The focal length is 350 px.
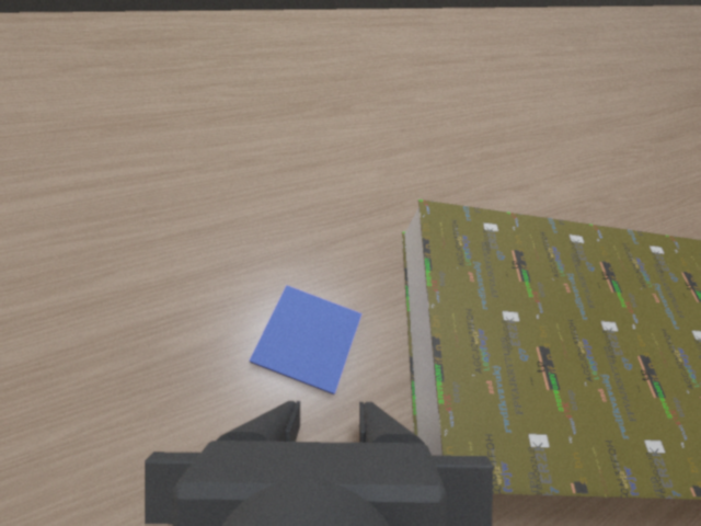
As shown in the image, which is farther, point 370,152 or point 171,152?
point 370,152

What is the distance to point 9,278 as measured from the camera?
0.612 ft

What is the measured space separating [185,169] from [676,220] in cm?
40.9

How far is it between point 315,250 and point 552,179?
0.226 metres

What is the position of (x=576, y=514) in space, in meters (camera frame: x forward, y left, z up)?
(0.176, -0.113, -0.126)

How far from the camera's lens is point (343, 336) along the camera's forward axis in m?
0.198

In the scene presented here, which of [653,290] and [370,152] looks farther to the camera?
[370,152]

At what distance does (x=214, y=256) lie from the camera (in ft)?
0.703

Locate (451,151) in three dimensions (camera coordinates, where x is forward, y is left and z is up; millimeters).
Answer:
(305, -88, 96)

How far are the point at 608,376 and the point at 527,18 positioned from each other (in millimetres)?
507

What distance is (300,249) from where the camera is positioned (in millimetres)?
228

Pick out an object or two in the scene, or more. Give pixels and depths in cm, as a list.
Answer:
- tile (307, 340): 19.3 cm
- book (555, 351): 18.1 cm

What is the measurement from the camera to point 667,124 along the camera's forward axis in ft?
1.304

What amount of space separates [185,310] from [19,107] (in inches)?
7.96

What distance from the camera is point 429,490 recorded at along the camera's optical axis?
85 millimetres

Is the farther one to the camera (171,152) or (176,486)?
(171,152)

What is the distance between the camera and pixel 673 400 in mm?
178

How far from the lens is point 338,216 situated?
0.247 meters
